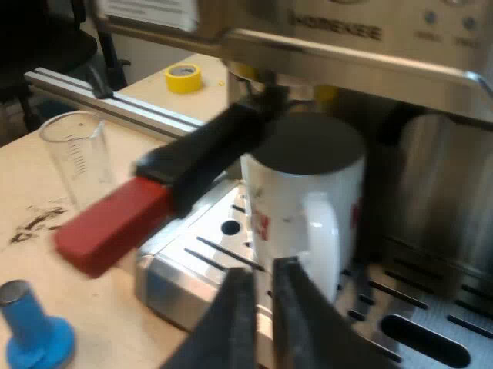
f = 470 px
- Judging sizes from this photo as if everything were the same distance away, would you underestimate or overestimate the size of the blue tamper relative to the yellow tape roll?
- overestimate
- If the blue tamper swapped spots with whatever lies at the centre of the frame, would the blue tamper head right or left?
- right
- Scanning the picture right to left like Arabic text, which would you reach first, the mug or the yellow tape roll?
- the mug
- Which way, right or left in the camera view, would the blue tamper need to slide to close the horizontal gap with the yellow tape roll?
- right
